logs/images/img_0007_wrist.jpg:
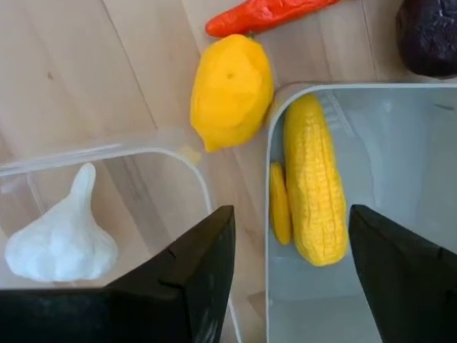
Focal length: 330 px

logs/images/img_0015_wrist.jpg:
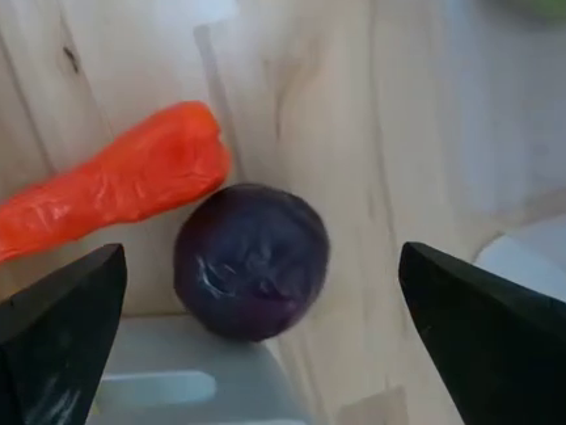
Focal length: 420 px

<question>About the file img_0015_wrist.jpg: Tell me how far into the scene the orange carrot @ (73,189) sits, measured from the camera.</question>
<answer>From the lens, the orange carrot @ (73,189) is about 15.8cm away.</answer>
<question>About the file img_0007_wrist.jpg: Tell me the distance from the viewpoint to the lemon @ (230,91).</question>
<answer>The lemon @ (230,91) sits 17.8cm from the camera.</answer>
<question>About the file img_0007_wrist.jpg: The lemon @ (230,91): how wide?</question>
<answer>Width-wise, the lemon @ (230,91) comes in at 4.6cm.</answer>
